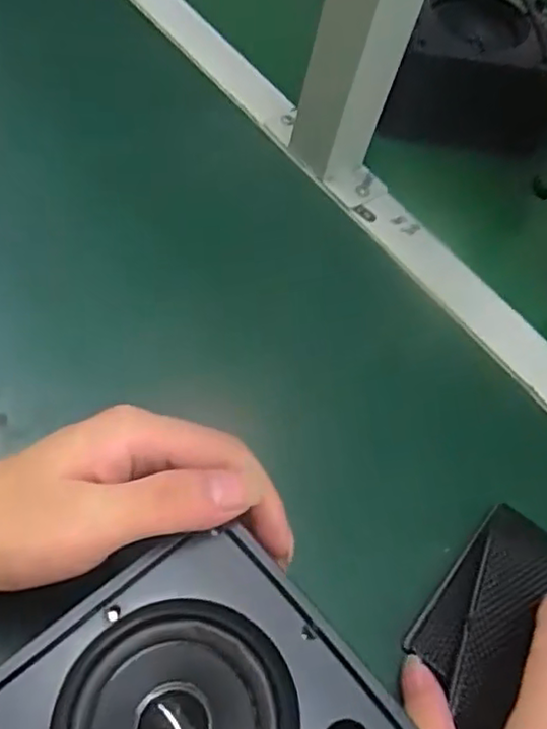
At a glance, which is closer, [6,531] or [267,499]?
[6,531]

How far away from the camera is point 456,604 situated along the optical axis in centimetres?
32.2

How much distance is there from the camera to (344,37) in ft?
1.356

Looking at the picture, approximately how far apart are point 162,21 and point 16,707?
1.689 ft

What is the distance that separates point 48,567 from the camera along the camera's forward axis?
231 millimetres

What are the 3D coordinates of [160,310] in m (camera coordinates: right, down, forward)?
(-0.099, -0.047, 0.594)

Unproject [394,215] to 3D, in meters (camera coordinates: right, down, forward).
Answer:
(0.085, -0.105, 0.473)

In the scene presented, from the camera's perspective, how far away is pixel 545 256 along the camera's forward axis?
2.085 ft

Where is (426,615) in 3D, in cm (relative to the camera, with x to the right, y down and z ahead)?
(7.4, 12.2, 32.1)

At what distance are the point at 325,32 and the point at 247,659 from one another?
367 mm

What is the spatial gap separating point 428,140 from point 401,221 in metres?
0.102

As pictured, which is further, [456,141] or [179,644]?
[456,141]

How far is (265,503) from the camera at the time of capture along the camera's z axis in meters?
0.252

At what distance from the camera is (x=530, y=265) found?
64.4cm

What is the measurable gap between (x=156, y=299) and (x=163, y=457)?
1.202 feet

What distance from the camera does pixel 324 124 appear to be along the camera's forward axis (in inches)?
18.12

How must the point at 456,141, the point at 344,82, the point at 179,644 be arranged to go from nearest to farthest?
the point at 179,644 < the point at 344,82 < the point at 456,141

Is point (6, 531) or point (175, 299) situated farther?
point (175, 299)

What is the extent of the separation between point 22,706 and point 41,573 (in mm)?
42

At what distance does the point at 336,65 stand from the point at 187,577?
33.7 cm

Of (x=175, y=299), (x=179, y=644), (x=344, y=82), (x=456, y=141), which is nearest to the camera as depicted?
(x=179, y=644)

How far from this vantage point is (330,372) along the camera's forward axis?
492 mm

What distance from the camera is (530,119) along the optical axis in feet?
1.701
